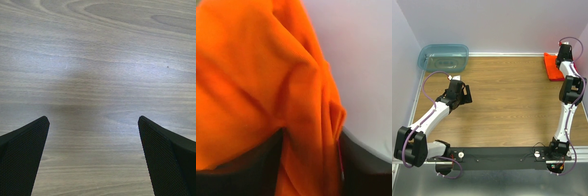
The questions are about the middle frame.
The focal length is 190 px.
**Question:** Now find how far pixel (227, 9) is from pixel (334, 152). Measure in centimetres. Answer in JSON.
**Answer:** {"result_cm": 11.7}

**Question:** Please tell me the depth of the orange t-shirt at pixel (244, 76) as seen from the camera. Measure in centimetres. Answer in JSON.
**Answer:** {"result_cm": 13.2}

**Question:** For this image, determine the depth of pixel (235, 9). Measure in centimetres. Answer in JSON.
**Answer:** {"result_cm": 13.3}

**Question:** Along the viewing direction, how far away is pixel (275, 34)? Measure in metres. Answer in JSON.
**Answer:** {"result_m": 0.127}

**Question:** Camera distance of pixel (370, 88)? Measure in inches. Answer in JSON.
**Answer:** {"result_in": 7.8}

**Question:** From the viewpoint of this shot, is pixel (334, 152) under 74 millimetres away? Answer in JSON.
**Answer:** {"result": false}

